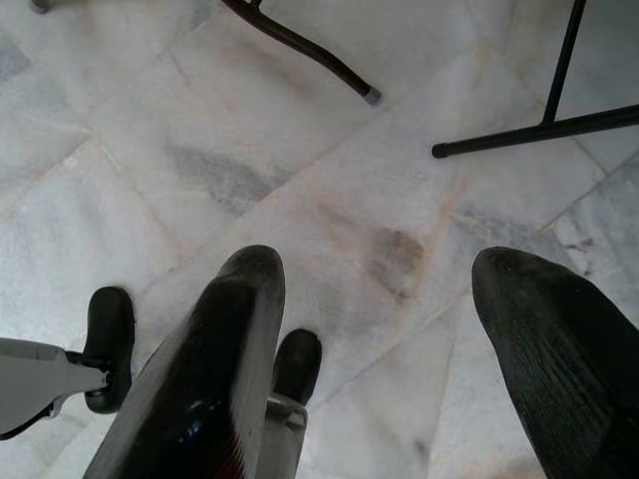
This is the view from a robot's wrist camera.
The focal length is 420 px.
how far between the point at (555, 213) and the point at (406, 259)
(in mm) 257 mm
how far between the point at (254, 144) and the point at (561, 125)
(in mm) 451 mm
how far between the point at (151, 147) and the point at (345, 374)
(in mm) 496 mm
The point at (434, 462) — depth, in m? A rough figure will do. 0.64 m
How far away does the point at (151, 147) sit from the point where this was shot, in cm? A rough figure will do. 70 cm
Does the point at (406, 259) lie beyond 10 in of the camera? Yep
